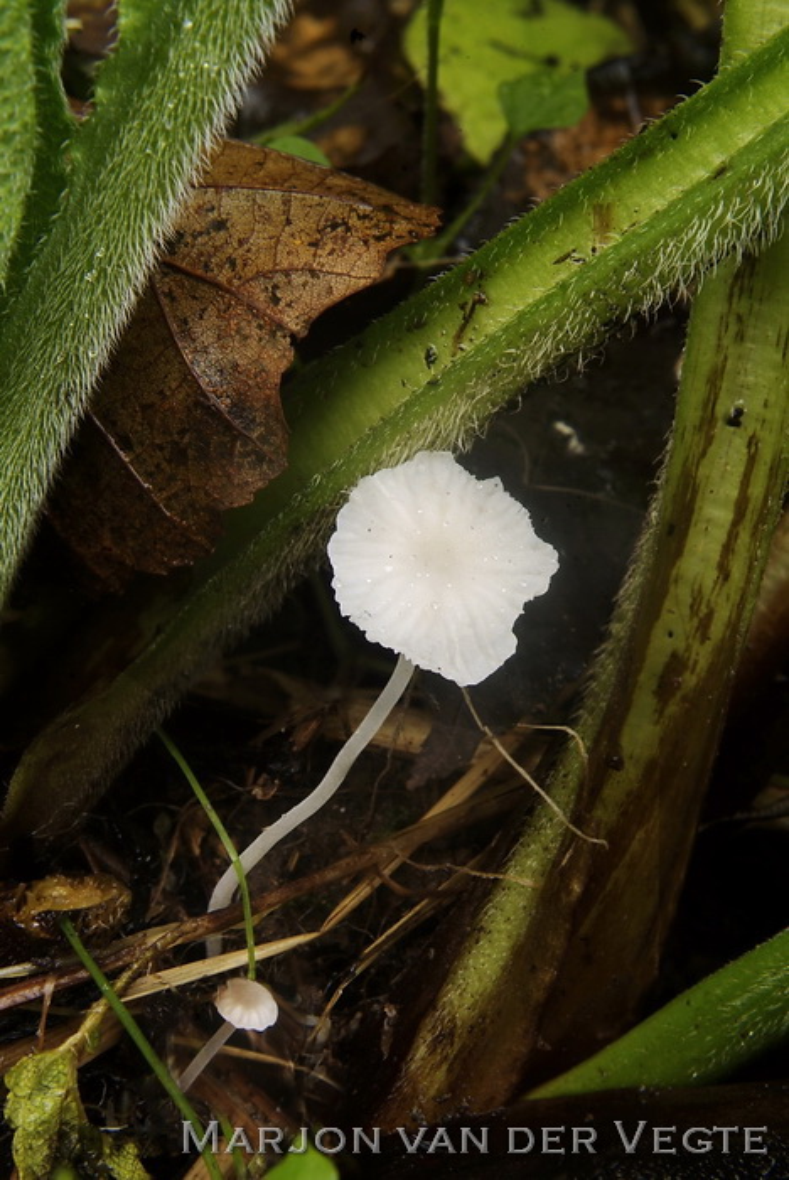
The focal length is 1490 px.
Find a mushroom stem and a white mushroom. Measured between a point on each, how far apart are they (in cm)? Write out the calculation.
Mushroom stem: pixel (317, 794), depth ≈ 11.6 cm
White mushroom: pixel (420, 597), depth ≈ 10.6 cm
Gap in the image plane ≈ 1.7 cm
Depth gap = 11.6 - 10.6 = 1.0 cm
Straight-line distance = sqrt(gap in the image plane^2 + depth gap^2) = sqrt(1.7^2 + 1.0^2) = 2.0 cm
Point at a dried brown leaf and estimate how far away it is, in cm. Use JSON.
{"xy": [220, 354], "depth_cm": 11.8}
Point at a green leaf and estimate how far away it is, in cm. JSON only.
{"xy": [543, 100], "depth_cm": 15.2}
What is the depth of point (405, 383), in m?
0.120
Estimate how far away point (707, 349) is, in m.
0.119
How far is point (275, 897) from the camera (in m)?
0.127
